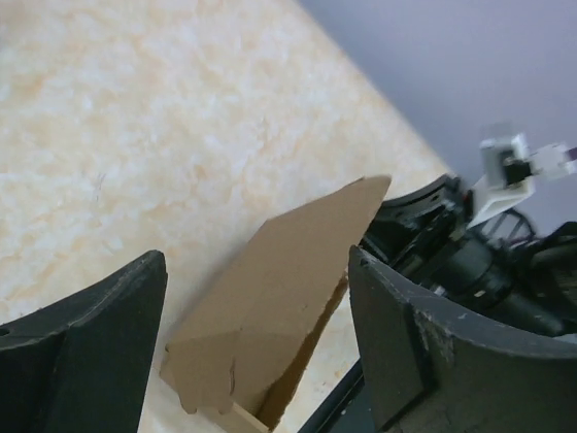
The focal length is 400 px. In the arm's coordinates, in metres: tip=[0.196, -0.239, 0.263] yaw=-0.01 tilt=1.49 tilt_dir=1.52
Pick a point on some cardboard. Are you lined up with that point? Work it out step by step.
Cardboard: at (248, 311)
Going straight down, the gripper lands at: (136, 384)
Error right in the image ≈ 0.047 m
Error up in the image ≈ 0.026 m
Image right, in the arm's axes = (cos(yaw), sin(yaw)) = (cos(-0.01), sin(-0.01)) = (1.000, -0.010)
Image up, in the arm's axes = (-sin(yaw), cos(yaw)) = (0.010, 1.000)
Move = error right × image right + error up × image up = 0.047 × (1.000, -0.010) + 0.026 × (0.010, 1.000) = (0.047, 0.026) m
New position = tip + move = (0.196, -0.239) + (0.047, 0.026) = (0.243, -0.213) m
Distance to move = √(0.047² + 0.026²) = 0.054 m
Lined up (within 0.02 m)? 0.054 ≥ 0.02, so no
